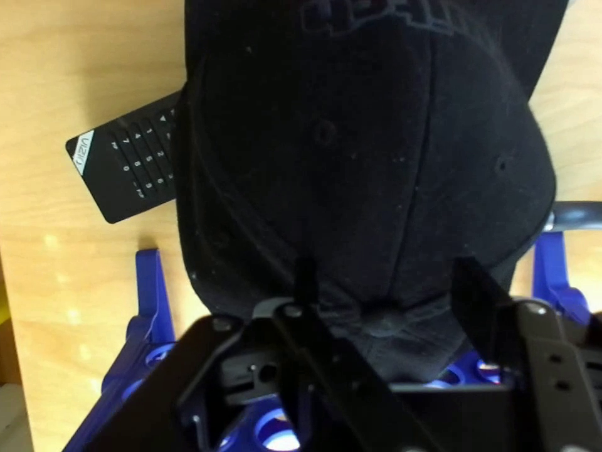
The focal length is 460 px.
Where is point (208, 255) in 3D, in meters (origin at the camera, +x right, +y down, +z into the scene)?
(-0.037, 0.012, 0.184)

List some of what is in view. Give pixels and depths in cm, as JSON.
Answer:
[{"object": "black remote", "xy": [129, 156], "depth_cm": 27.0}, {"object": "snapback", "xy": [377, 156], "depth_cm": 15.7}]

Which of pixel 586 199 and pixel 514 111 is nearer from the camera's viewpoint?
pixel 514 111

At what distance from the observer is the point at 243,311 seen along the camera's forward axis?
18.5cm

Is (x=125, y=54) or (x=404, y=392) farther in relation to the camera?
(x=125, y=54)

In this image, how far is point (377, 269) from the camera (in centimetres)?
16.2

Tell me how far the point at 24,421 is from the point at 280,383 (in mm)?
1356

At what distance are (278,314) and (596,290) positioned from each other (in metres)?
0.281

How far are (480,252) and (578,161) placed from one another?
0.167m

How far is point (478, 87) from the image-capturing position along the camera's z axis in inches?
6.40

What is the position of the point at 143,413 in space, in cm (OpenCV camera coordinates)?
(-3.0, 3.5, 8.7)

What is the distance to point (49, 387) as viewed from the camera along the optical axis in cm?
35.1

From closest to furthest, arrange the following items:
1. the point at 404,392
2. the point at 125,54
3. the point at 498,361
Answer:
the point at 404,392
the point at 498,361
the point at 125,54

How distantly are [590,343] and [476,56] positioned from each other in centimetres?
10.2

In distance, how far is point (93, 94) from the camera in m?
0.286

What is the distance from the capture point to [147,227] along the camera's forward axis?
0.310 metres

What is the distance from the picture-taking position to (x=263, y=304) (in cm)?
17.6

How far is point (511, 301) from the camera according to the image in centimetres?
13.0
